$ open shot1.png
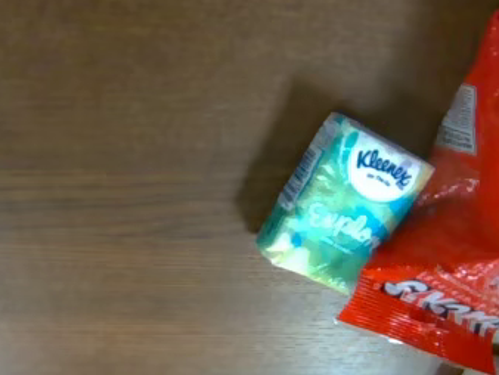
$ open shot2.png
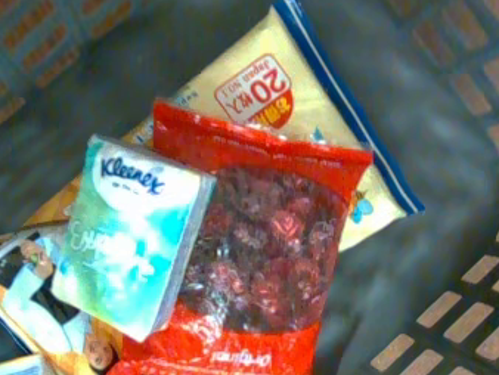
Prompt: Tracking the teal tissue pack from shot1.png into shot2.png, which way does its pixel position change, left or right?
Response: left

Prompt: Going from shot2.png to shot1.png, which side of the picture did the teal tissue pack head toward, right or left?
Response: right

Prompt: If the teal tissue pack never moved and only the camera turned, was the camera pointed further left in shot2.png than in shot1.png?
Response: no

